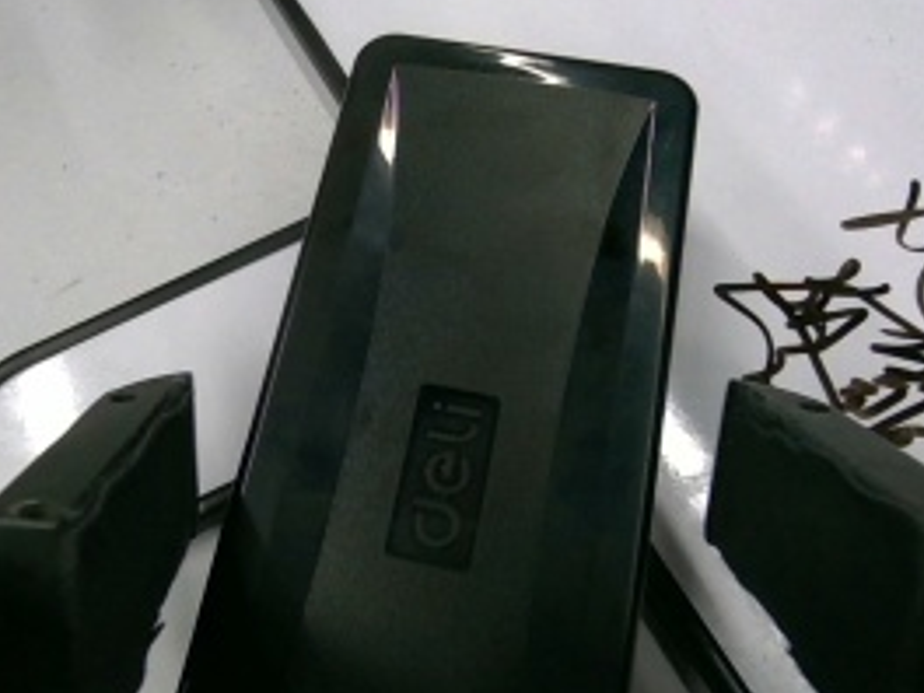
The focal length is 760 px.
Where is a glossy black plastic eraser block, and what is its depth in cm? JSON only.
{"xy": [411, 652], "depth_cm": 8.3}
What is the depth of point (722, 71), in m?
0.148
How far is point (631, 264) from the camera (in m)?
0.097
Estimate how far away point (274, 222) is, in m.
0.143
